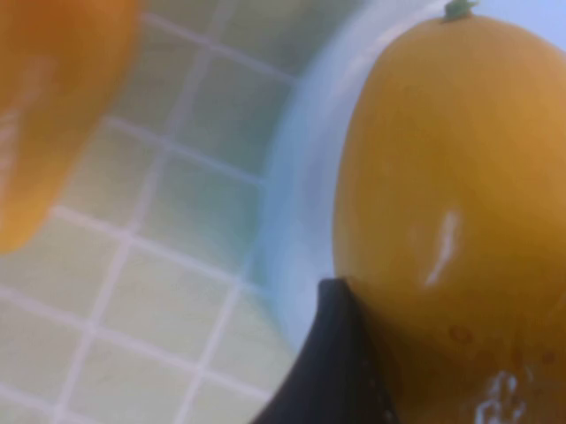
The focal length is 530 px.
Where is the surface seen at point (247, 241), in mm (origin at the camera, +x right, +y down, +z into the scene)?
(-14, 7, 216)

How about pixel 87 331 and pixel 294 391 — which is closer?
pixel 294 391

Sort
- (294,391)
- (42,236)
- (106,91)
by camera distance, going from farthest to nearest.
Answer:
(42,236)
(106,91)
(294,391)

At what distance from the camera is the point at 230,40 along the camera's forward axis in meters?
0.207

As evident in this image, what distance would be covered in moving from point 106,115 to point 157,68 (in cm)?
2.7

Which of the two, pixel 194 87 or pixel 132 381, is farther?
pixel 132 381

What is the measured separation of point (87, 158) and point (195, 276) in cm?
6.4

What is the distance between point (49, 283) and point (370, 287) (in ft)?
0.567

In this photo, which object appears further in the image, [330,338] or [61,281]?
[61,281]

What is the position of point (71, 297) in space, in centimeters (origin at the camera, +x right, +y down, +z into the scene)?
(-8.7, 3.1, 22.5)

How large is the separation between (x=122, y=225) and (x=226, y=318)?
0.187ft

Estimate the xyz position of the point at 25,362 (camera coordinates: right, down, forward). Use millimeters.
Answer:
(-109, 59, 231)

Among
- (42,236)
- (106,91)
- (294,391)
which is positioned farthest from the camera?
(42,236)

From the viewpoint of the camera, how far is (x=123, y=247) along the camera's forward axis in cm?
22.0

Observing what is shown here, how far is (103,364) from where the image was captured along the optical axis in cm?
22.9

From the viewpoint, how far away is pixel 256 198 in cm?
21.3

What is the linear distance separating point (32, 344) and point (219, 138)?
119mm

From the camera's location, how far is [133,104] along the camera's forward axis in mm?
210

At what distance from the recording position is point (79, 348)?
228mm

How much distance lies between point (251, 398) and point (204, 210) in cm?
8.3

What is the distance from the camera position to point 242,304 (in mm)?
221

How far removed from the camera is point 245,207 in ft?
0.702

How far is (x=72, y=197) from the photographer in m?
0.217
